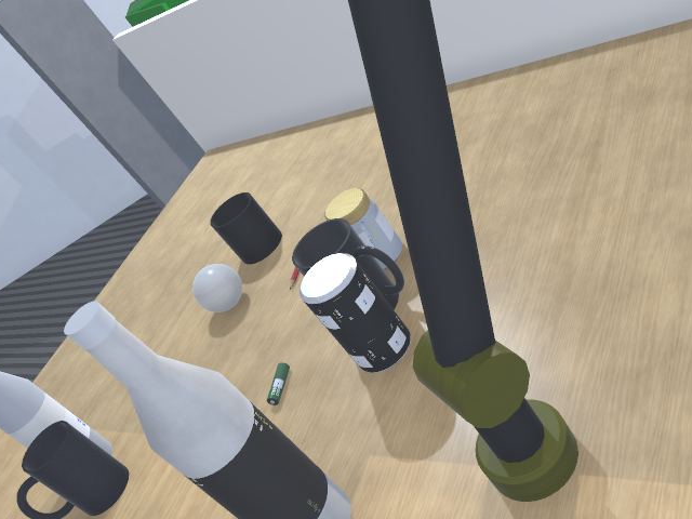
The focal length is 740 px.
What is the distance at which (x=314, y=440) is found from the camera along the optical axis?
2.475 ft

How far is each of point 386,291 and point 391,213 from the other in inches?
7.41

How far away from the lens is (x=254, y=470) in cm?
57.9

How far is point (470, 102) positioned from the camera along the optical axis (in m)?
1.073

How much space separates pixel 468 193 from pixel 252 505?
48.4cm

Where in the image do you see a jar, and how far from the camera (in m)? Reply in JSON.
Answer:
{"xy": [366, 222], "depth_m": 0.851}

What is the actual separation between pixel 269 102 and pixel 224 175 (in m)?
0.161

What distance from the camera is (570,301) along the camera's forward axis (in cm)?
69.8

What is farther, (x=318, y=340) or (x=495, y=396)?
(x=318, y=340)

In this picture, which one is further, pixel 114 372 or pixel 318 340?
pixel 318 340

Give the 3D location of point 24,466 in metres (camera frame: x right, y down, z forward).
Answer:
(-0.355, 0.229, 0.829)

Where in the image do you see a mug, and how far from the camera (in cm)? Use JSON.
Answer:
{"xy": [247, 228], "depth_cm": 104.5}

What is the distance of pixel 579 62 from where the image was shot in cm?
99.0

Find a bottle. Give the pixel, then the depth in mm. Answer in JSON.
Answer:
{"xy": [10, 398], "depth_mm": 846}

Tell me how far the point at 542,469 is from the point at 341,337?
25.8cm

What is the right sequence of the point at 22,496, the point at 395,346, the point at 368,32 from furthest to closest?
the point at 22,496, the point at 395,346, the point at 368,32

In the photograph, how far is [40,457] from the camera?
859 millimetres

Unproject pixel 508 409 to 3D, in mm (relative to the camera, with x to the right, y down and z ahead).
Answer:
(115, 106, 517)

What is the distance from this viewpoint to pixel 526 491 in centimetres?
56.0

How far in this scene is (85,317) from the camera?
1.685 feet
